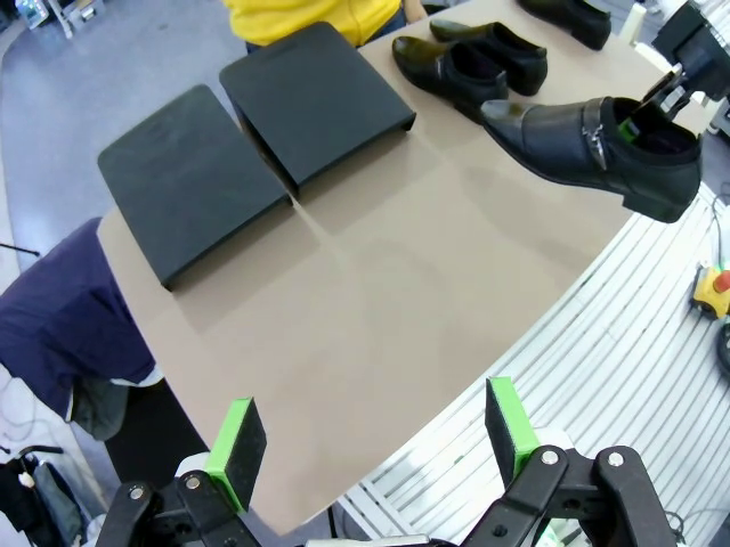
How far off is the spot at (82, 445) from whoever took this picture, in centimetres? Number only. 137.6
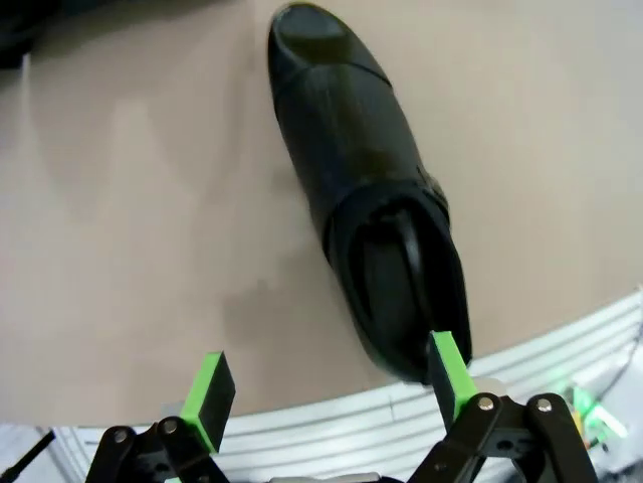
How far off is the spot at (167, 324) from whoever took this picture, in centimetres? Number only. 27.2
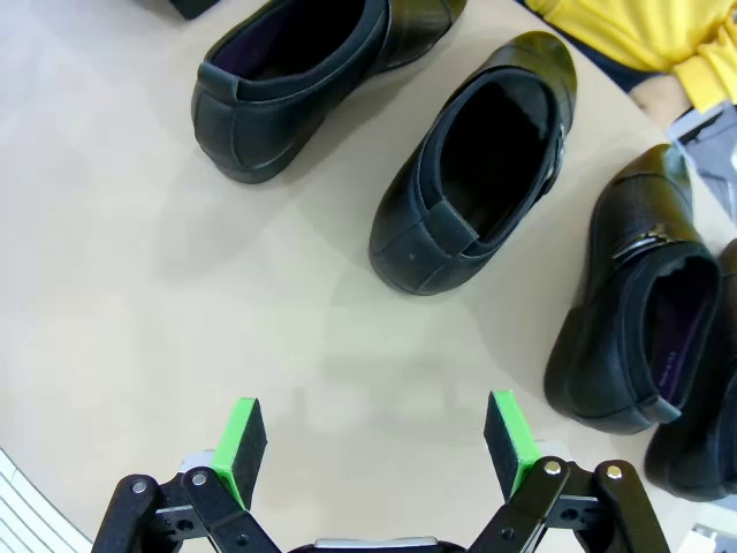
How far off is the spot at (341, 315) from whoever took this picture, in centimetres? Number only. 26.2
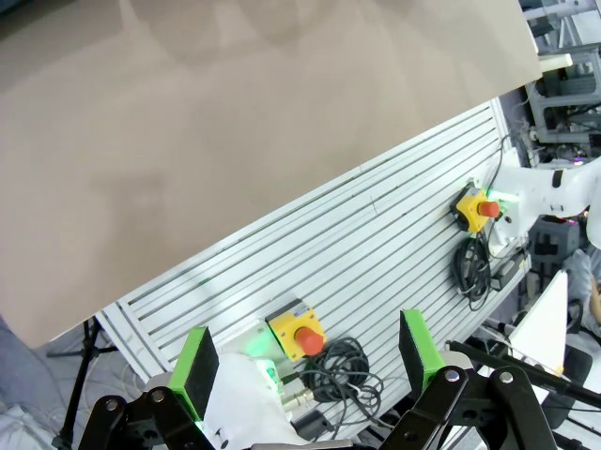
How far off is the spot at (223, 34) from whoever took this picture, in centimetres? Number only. 35.8
